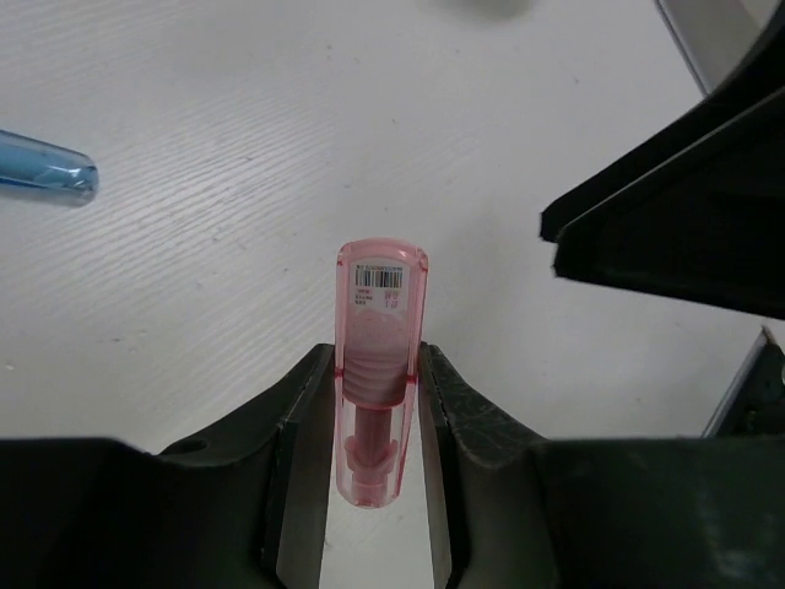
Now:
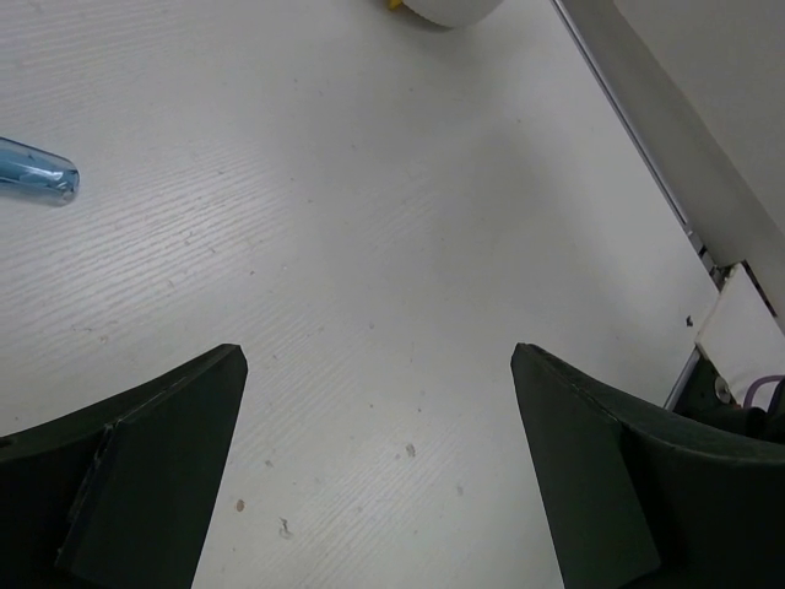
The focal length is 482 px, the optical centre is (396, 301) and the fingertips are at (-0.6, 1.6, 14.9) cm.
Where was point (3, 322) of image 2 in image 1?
[29, 336]
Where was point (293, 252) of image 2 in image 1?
[329, 244]
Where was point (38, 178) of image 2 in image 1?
[54, 177]
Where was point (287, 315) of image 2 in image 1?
[323, 315]
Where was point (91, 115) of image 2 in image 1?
[107, 101]
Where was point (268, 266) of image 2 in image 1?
[302, 262]
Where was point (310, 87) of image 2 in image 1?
[346, 54]
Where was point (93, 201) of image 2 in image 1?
[115, 199]
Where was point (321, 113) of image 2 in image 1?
[359, 84]
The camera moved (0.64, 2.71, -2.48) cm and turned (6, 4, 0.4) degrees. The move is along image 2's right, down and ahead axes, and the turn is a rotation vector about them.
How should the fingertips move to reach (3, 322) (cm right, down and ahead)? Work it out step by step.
In image 1: (29, 336)
Lens distortion: small
Without the rotation = (29, 336) rotated by (-6, -4, -0.4) degrees = (-33, 394)
Disparity in y = 394 − 322 = 72 px
Pixels from centre = 394 − 301 = 93 px
Depth = (focal length × move down − pixels from centre × move ahead) / disparity = (482 × 2.71 − 93 × (-2.48)) / 72 = (1306.22 − (-230.64)) / 72 = 1536.86 / 72 = 21.3 cm
Right of the camera ≈ -17.6 cm
Down from the camera ≈ 0.9 cm
From the fingertips = (right, down, depth) − fingertips = (-17.6, 0.9, 21.3) − (-0.6, 1.6, 14.9) = (-17.0, -0.7, 6.4) cm
Is that point where the fingertips would close? no
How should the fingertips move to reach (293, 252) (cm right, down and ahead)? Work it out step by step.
In image 1: (329, 244)
Lens distortion: small
Without the rotation = (329, 244) rotated by (-6, -4, -0.4) degrees = (295, 295)
Disparity in y = 295 − 252 = 43 px
Pixels from centre = 295 − 301 = -6 px
Depth = (focal length × move down − pixels from centre × move ahead) / disparity = (482 × 2.71 − (-6) × (-2.48)) / 43 = (1306.22 − 14.88) / 43 = 1291.34 / 43 = 30.0 cm
Right of the camera = (x − centre x) × depth / focal length = (293 − 396) × 30.0 / 482 = -6.4 cm
Down from the camera = (y − centre y) × depth / focal length = (252 − 301) × 30.0 / 482 = -3.0 cm
From the fingertips = (right, down, depth) − fingertips = (-6.4, -3.0, 30.0) − (-0.6, 1.6, 14.9) = (-5.8, -4.6, 15.1) cm
Is that point where the fingertips would close? no
